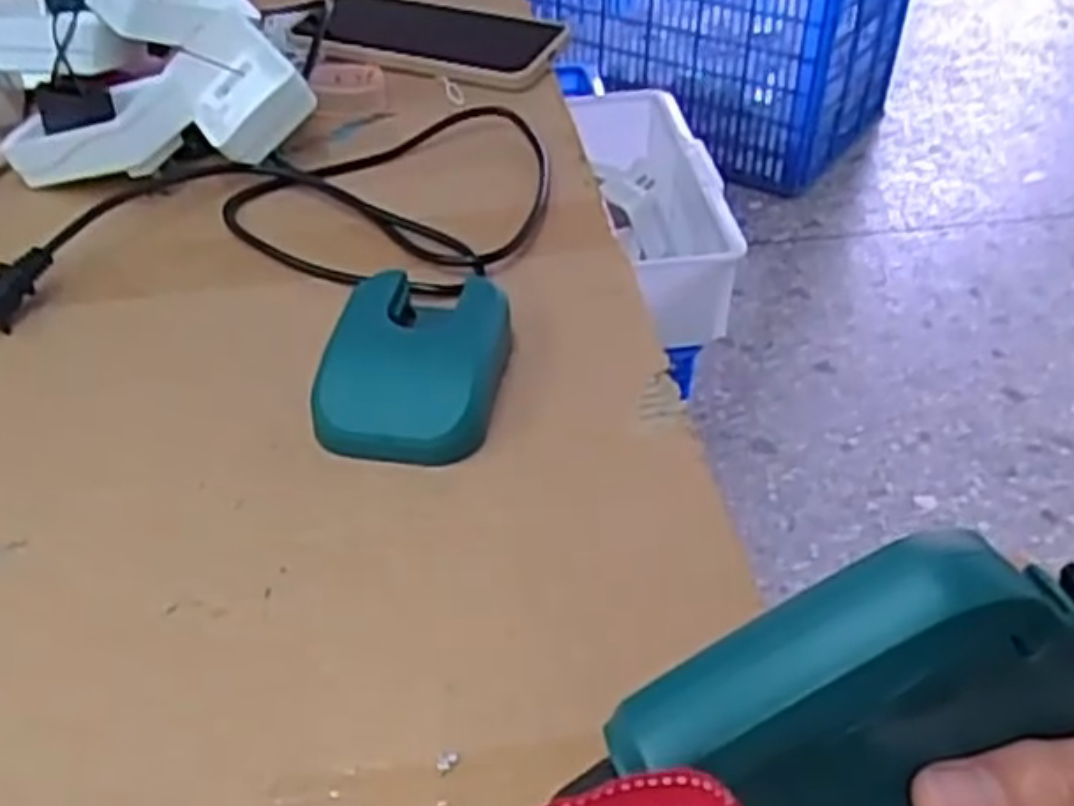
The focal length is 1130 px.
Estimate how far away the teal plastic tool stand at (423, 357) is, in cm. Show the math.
Opposite edges: (317, 369), (506, 369)
Physical size ≈ 7.4 cm
Size in pixels = 506 − 317 = 189 px
Distance = focal length × physical size / size in pixels = 1130 × 7.4 / 189 = 44.2 cm
